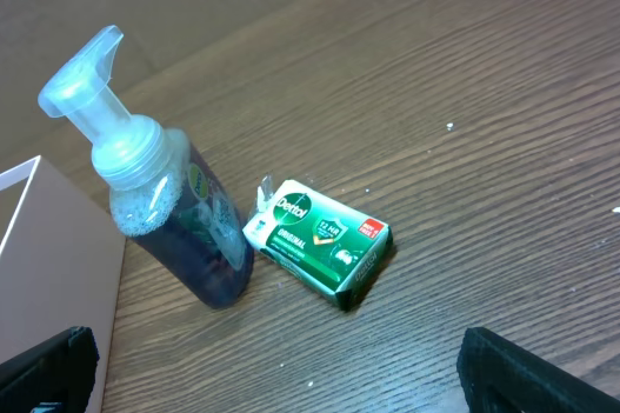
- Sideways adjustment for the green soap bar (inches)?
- It's 1.1 inches to the right.
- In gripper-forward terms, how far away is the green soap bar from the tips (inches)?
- Roughly 5.4 inches ahead of the tips.
